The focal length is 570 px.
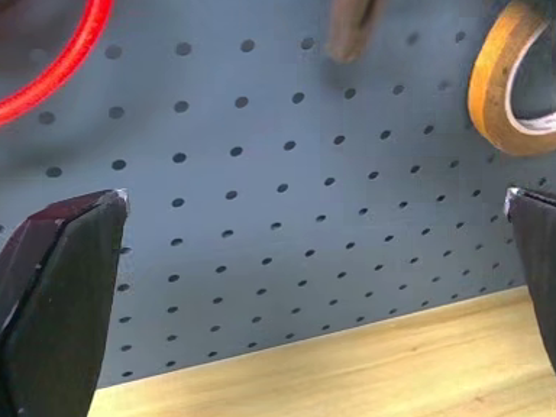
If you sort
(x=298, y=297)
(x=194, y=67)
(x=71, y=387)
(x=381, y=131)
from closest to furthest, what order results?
(x=71, y=387), (x=194, y=67), (x=381, y=131), (x=298, y=297)

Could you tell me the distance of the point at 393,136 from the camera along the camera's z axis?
0.262 metres

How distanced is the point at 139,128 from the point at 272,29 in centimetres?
6.2

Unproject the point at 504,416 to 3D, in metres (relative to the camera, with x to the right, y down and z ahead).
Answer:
(0.126, 0.115, 0.326)

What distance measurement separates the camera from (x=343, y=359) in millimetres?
343

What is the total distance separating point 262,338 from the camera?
338 mm

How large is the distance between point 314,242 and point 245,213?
4.8 centimetres

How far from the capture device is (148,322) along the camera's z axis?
11.67 inches

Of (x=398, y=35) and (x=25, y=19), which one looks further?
(x=398, y=35)

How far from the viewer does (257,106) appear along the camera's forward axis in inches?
8.89

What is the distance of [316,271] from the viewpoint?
313 mm

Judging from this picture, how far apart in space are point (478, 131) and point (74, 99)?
188 mm

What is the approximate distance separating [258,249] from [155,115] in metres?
0.099

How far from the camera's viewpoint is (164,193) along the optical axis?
0.242m

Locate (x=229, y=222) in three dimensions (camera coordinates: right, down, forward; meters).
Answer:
(-0.023, 0.006, 0.266)

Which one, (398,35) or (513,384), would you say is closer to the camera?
(398,35)

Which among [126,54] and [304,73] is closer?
[126,54]

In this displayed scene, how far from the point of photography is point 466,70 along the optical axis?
0.249 meters

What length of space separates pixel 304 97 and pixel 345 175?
0.176 ft

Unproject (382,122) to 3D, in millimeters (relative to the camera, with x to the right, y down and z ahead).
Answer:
(47, -39, 254)

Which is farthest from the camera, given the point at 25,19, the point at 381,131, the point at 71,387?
the point at 381,131

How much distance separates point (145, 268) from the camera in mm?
270

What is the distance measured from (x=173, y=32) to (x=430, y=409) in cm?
24.8
